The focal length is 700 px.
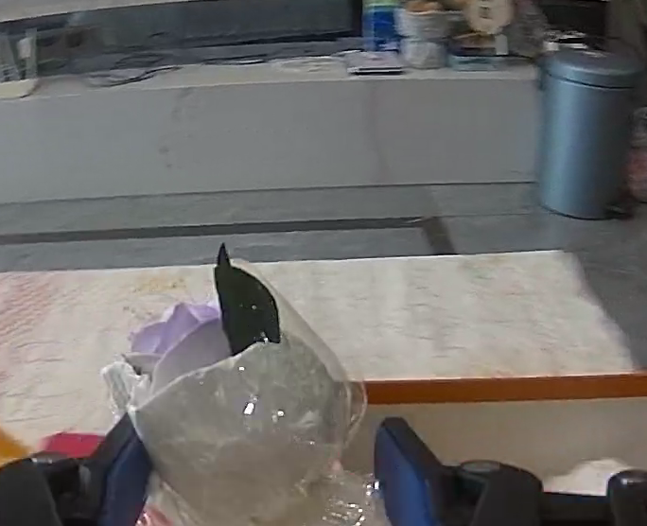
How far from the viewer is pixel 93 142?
5.906 feet

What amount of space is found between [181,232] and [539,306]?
1232 mm

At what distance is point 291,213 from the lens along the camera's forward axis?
5.915ft

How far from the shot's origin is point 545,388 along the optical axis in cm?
38.1

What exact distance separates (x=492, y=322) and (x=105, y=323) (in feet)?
1.15

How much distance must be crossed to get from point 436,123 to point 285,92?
1.317 feet

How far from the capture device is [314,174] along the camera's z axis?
6.169 ft

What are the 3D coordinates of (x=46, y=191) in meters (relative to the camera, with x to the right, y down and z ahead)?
(-0.758, -0.198, 1.852)

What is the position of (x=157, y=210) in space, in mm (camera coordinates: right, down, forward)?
(-434, -138, 1832)

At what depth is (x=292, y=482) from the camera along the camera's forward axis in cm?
12.7

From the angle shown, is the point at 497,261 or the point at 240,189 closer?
the point at 497,261

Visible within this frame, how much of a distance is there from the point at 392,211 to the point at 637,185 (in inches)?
26.63

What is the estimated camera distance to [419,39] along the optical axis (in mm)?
1847

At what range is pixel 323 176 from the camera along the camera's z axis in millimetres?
1885

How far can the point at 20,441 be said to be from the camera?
0.49m

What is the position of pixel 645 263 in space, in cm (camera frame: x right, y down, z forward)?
(75.5, 0.1, 154.8)

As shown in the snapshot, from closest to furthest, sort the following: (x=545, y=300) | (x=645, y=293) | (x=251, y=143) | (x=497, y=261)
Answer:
(x=545, y=300), (x=497, y=261), (x=645, y=293), (x=251, y=143)

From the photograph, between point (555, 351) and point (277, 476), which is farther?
point (555, 351)

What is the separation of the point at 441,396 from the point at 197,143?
1544 mm

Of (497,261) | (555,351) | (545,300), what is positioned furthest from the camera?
(497,261)

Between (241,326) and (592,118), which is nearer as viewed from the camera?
(241,326)

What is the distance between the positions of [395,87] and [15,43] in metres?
1.09

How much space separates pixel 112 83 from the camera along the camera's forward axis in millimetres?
1792
